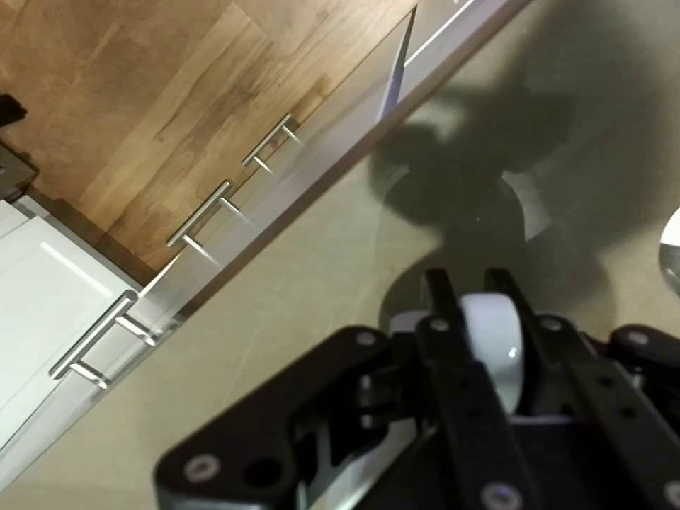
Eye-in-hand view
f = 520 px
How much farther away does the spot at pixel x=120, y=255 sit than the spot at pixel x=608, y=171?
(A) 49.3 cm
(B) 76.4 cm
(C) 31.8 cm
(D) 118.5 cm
D
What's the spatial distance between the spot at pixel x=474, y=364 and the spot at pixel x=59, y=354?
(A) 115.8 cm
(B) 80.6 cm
A
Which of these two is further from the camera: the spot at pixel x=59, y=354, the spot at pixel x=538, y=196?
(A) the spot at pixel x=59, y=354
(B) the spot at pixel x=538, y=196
A
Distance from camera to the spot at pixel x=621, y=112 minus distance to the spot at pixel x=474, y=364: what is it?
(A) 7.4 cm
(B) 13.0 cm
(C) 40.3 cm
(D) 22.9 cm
A
